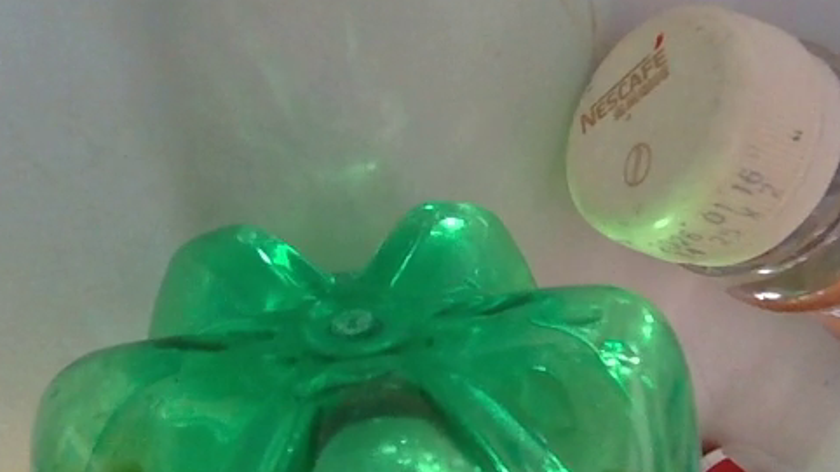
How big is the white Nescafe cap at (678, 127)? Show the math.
Real size ≈ 3.2 cm
Edges: (587, 91), (826, 186)
Size in the image = sqrt((826 - 587)^2 + (186 - 91)^2) = 257 px
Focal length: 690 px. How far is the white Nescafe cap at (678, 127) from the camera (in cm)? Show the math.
Depth = focal length * real size / size in the image = 690 * 3.2 / 257 = 8.6 cm
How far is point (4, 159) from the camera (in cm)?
7.5
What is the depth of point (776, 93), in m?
0.078
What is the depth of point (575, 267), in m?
0.113
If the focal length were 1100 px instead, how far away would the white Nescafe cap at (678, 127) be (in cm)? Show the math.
Depth = focal length * real size / size in the image = 1100 * 3.2 / 257 = 13.7 cm
